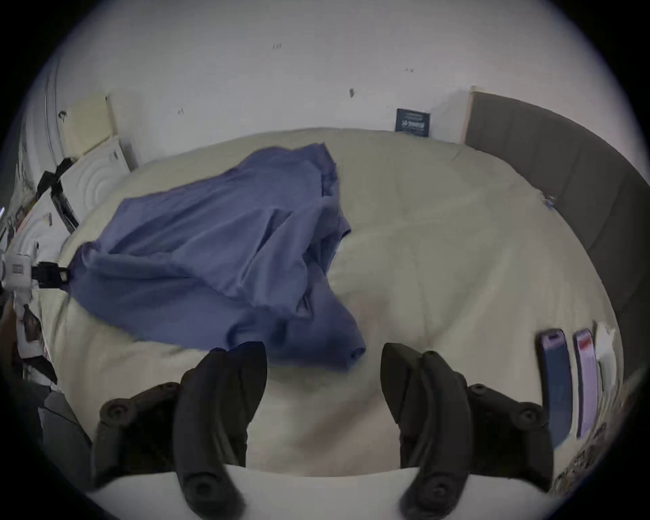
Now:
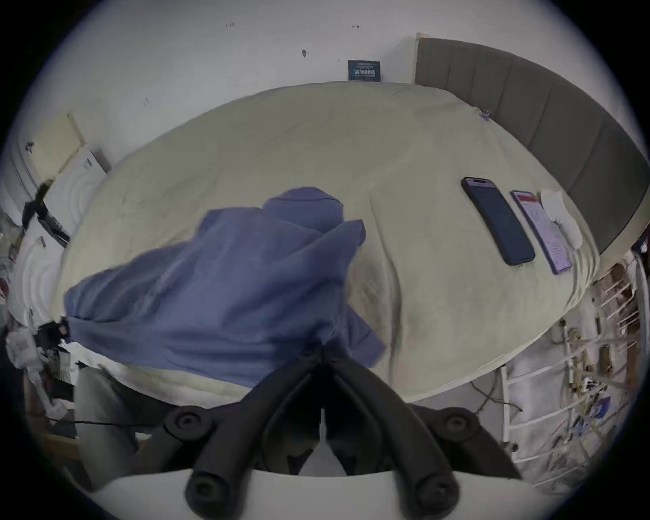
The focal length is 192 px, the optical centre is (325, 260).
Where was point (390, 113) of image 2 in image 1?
[457, 196]
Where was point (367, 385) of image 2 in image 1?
on the gripper
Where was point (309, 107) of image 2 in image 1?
[352, 164]
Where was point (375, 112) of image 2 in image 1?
[438, 191]
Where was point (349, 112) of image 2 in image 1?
[404, 186]
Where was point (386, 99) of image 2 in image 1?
[446, 168]
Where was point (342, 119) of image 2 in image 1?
[395, 198]
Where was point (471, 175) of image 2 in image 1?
[544, 324]
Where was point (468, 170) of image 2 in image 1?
[543, 315]
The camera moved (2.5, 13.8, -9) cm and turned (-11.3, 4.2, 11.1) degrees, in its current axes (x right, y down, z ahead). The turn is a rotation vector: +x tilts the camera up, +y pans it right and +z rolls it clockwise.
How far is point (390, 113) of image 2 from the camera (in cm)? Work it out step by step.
Match in image 1: (457, 196)
Lens distortion: too large to triangulate
Estimated depth: about 34.3 cm
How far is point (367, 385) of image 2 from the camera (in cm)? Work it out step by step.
Match in image 1: it moves with the camera, so can't triangulate
Estimated depth: about 6.2 cm
